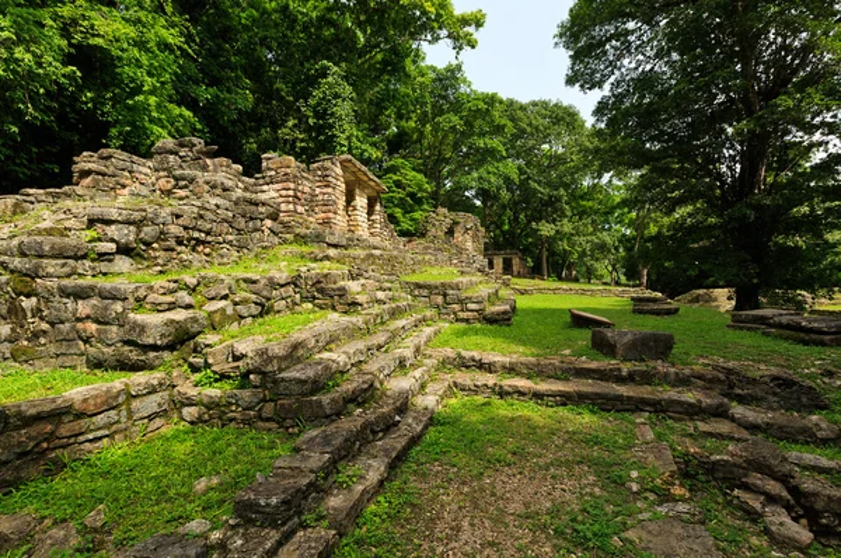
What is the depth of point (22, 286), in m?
3.723
